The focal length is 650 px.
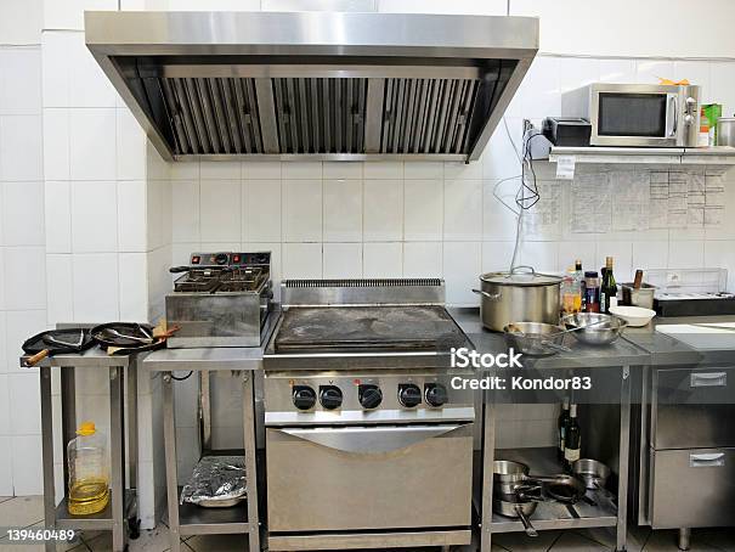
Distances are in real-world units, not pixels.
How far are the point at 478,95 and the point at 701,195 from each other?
4.39 feet

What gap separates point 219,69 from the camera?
2.44 metres

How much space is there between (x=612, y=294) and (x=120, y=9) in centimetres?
244

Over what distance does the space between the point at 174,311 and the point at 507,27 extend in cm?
158

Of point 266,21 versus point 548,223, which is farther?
point 548,223

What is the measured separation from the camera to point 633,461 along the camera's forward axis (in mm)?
2612

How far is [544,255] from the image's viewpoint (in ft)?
10.4

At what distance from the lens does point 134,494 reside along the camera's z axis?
2.74m

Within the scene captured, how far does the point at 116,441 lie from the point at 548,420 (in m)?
1.99

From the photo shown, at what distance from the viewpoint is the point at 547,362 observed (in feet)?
7.90

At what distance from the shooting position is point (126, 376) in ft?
8.97

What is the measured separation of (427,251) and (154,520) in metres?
1.69

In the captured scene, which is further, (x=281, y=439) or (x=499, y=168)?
(x=499, y=168)

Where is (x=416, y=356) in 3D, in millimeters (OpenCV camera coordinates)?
(175, 291, 2355)

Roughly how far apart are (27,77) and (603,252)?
2.78m

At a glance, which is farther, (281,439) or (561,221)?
(561,221)

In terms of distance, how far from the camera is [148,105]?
8.52ft

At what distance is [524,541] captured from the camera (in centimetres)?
270

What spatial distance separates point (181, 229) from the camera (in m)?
3.04

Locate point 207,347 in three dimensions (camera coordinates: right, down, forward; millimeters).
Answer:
(-605, 268, 2470)

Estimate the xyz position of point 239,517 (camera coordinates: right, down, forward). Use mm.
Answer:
(-492, 930, 2525)
